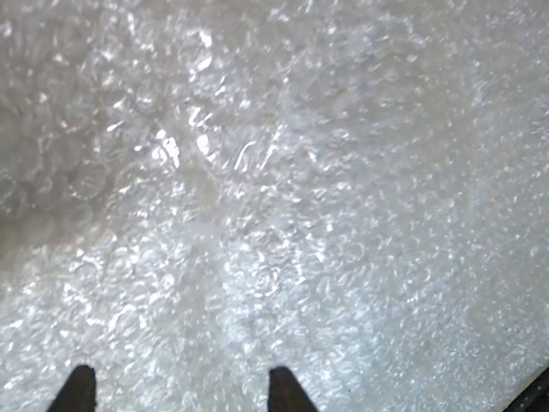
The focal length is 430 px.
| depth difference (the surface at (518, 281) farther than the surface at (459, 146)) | 10.4 centimeters. |
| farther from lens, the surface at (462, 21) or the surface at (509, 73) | The surface at (509, 73). |
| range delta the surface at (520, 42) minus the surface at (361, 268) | 5.0 centimeters. |
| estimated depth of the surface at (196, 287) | 16.0 centimeters. |
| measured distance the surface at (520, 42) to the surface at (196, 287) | 23.4 centimeters. |
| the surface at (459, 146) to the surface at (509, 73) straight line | 5.7 centimeters. |
